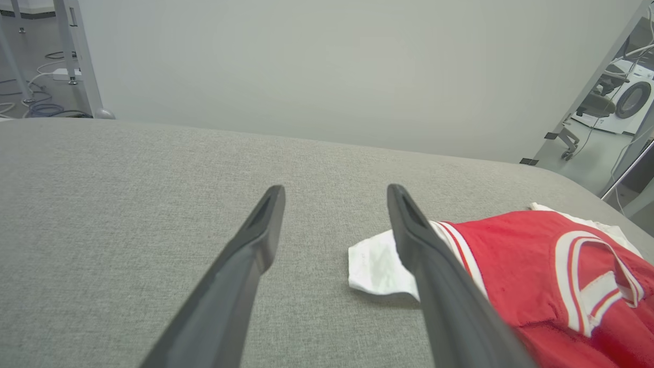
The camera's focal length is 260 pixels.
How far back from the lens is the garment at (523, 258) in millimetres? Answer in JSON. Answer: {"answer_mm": 237}
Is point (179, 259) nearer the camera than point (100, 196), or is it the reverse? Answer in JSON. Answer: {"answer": "point (179, 259)"}
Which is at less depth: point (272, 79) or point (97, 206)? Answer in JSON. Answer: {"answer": "point (97, 206)"}
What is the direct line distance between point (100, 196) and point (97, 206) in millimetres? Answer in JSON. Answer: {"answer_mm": 15}
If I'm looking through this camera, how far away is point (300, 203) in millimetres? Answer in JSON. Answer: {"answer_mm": 282}
